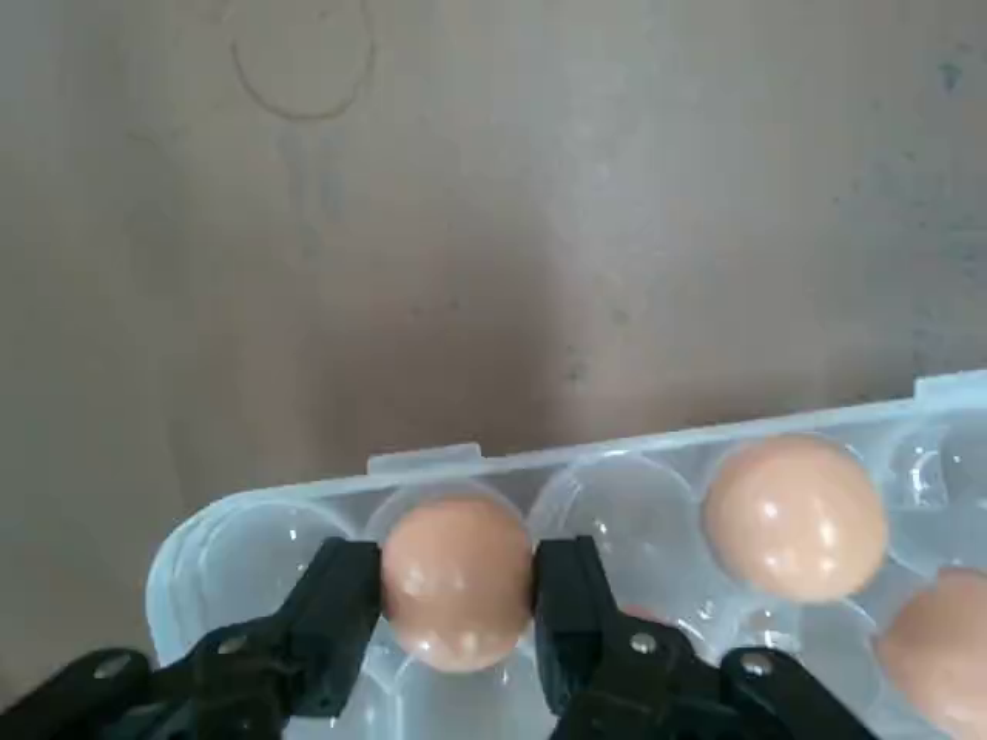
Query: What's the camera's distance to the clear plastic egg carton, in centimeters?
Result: Maybe 17.6 centimeters.
